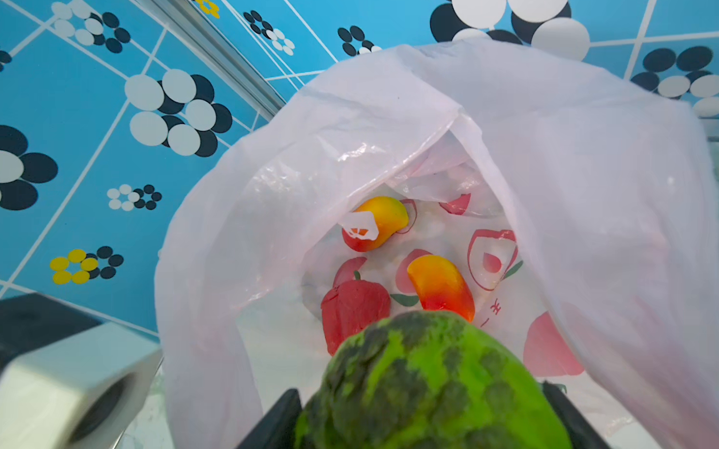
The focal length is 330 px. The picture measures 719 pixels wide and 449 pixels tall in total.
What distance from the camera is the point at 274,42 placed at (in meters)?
0.513

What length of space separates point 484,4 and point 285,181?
27.3 cm

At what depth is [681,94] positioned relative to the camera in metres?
0.266

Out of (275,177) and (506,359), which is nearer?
(506,359)

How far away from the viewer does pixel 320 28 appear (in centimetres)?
44.3

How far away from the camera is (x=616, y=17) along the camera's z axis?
0.248 m

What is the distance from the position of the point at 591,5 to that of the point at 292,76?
44.9 centimetres

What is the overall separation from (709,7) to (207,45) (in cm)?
63.1

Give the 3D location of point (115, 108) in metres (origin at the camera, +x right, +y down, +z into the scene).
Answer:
(-0.334, -0.153, 0.519)

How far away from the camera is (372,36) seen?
0.409 m

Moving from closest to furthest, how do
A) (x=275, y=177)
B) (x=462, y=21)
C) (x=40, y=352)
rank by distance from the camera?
(x=40, y=352) → (x=275, y=177) → (x=462, y=21)

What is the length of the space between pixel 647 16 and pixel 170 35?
616mm

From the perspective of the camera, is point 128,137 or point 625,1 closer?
point 625,1

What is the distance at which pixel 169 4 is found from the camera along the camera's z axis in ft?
1.701

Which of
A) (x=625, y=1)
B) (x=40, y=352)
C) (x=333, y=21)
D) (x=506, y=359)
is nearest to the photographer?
(x=506, y=359)

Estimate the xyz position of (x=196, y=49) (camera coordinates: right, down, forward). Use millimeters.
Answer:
(-254, -264, 567)

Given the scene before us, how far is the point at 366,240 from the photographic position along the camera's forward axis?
1.304 ft

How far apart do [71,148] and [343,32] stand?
0.385m

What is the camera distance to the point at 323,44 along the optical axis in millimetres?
466

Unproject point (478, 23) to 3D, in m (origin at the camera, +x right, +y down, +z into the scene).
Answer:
(0.126, -0.199, 0.321)

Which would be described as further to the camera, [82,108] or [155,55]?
[155,55]

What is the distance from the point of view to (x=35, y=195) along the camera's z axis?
1.582 ft

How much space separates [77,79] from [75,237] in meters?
0.194
